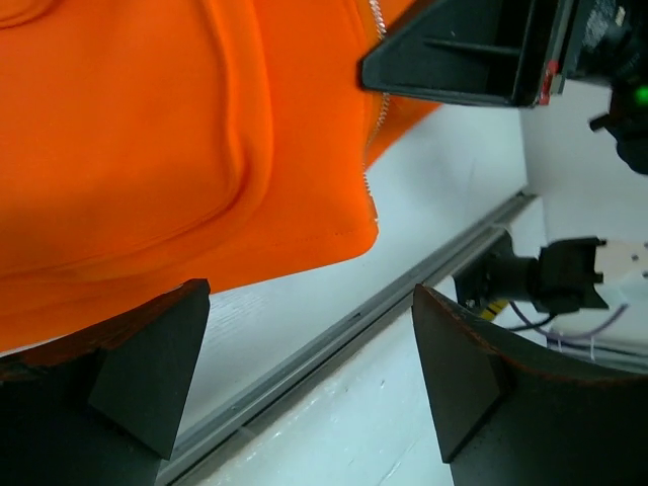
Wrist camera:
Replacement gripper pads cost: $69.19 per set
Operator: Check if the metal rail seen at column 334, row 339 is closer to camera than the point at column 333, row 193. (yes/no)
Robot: No
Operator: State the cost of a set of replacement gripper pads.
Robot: A set of replacement gripper pads costs $69.19.
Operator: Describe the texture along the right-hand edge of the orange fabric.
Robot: A row of small zipper teeth
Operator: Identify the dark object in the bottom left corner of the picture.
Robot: It is a black finger of the gripper.
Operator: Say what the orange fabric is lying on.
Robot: A white surface
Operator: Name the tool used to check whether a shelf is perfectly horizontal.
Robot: A spirit level is used to check whether a shelf is horizontal.
